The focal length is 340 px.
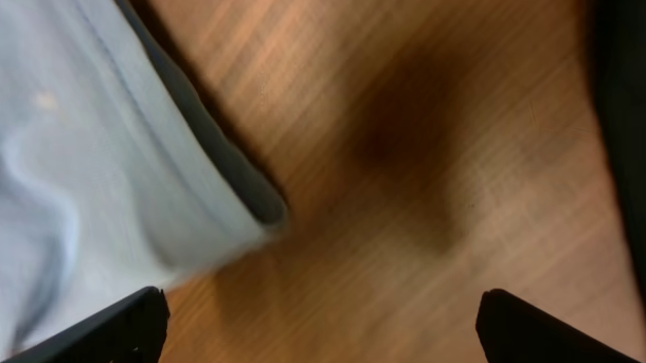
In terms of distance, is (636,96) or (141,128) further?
(141,128)

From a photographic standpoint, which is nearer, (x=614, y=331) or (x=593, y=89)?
(x=593, y=89)

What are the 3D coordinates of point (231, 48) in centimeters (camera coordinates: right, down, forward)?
(-2.6, -3.8, 9.8)

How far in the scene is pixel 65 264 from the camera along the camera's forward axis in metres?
0.133

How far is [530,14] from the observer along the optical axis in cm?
8.8

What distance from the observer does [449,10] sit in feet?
0.293

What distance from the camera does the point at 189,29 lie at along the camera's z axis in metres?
0.098

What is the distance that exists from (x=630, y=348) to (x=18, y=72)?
224 millimetres

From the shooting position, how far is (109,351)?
0.071m

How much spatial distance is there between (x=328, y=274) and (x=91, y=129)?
0.307 ft

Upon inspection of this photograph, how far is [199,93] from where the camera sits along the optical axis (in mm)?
104

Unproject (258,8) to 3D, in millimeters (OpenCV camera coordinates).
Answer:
(-18, -48, 94)

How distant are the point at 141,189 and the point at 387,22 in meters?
0.096

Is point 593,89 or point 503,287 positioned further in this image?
point 503,287

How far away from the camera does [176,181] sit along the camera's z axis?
0.115 metres

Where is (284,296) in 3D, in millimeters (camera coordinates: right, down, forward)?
(-14, 43, 127)

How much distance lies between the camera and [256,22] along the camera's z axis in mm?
95

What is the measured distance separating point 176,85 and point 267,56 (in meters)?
0.029

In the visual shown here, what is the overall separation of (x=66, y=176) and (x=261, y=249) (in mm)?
73

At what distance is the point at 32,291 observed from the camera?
0.140m

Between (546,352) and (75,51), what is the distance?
0.145 meters

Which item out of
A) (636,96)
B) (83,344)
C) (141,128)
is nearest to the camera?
(83,344)

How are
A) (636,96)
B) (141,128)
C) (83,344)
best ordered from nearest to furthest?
(83,344) < (636,96) < (141,128)
